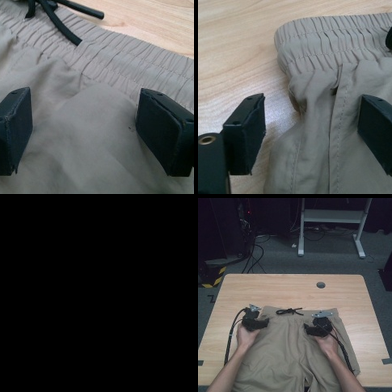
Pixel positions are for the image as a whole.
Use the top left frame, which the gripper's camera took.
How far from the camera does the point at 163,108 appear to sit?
0.270 ft

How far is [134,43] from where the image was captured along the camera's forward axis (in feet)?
0.487

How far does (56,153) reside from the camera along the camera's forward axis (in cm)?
9.2

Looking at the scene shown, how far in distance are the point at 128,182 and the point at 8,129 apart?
59 millimetres

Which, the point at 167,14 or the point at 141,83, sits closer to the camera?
the point at 141,83

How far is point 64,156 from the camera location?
91 millimetres

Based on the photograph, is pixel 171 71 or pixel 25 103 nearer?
pixel 25 103

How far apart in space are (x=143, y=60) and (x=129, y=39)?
25 millimetres

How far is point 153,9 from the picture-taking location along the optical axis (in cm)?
18.8

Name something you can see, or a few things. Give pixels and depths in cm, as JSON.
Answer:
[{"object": "shorts", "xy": [81, 122], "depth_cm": 10.0}, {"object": "drawstring", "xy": [58, 23], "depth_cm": 15.0}, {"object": "waistband", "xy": [163, 73], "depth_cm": 13.1}]

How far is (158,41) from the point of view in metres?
0.166

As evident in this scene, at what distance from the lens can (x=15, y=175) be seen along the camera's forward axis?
0.084 meters

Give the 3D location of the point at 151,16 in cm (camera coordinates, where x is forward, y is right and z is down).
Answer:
(18.2, 4.9, -7.5)

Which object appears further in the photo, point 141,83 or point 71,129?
point 141,83

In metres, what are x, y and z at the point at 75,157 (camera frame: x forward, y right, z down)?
(0.091, -0.011, 0.030)

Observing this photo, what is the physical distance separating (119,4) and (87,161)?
6.21 inches

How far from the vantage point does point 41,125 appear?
0.098 meters
